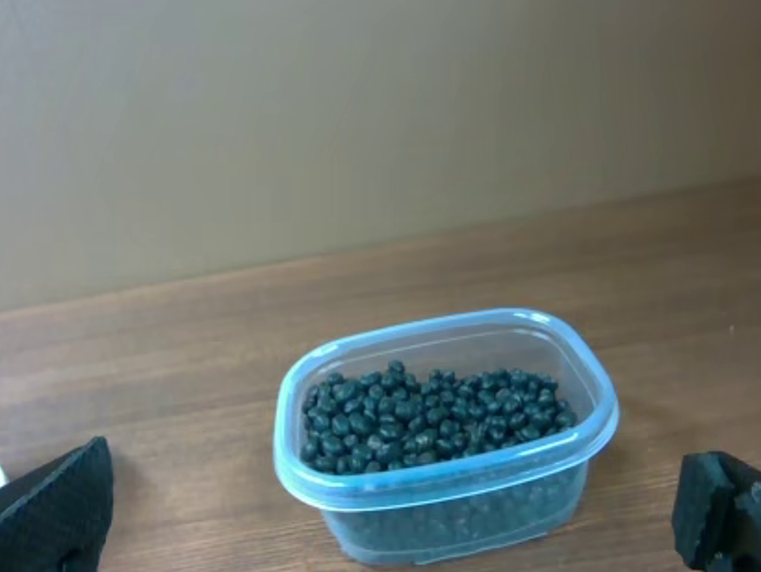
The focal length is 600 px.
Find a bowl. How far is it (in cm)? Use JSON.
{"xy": [450, 509], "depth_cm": 26.0}
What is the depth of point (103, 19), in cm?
51.7
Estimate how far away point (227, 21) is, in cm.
53.0
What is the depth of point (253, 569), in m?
0.301
